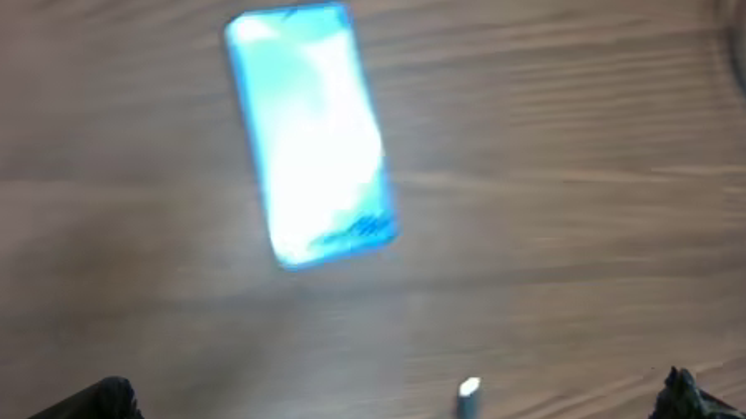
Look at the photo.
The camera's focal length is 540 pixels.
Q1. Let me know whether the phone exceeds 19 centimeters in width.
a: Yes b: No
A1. b: No

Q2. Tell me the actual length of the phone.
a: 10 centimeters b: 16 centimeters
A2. b: 16 centimeters

